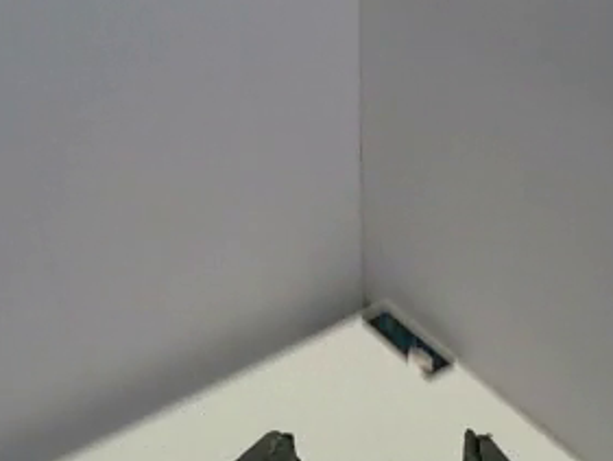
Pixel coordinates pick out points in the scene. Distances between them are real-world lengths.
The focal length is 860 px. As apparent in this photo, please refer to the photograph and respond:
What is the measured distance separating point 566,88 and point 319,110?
0.836 feet

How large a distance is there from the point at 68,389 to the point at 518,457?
394 millimetres

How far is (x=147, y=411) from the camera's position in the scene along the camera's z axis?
2.692 feet

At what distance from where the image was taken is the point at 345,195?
0.846m

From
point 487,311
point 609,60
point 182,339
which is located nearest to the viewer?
point 609,60

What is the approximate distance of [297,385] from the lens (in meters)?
0.798

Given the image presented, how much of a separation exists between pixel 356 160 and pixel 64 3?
0.309 m

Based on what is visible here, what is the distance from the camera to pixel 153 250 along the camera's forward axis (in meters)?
0.748

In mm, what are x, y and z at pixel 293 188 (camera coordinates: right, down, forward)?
(-10, -36, 804)

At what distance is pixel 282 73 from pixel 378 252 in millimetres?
218

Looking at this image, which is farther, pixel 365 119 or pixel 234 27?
pixel 365 119

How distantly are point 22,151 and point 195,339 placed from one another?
248mm

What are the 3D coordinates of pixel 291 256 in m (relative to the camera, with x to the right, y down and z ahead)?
(-0.013, 0.027, 0.839)

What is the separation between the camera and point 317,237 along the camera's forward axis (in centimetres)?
85.0

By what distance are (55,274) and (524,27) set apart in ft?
1.321

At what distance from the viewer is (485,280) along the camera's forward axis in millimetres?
736

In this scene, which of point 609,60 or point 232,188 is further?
point 232,188

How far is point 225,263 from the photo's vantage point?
79.7cm

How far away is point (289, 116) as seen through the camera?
76.7 centimetres

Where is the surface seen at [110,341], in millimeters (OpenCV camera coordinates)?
(-169, 98, 761)

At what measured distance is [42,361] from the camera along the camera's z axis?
0.732m

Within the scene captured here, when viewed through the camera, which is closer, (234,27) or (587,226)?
(587,226)

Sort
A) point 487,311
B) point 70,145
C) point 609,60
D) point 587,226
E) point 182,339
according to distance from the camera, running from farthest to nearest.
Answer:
point 182,339 → point 487,311 → point 70,145 → point 587,226 → point 609,60
